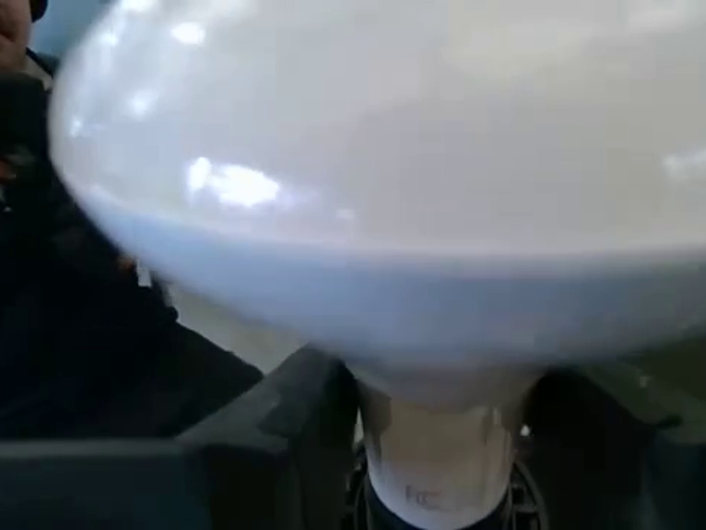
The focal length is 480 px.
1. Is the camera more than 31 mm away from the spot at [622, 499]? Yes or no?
yes
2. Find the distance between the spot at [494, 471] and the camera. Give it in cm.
roughly 8.7 cm
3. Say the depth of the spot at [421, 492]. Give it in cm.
roughly 8.8 cm
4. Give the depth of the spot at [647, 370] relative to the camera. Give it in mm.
roughly 147 mm
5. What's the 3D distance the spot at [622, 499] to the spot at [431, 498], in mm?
roughly 38 mm
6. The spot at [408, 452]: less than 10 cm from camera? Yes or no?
yes
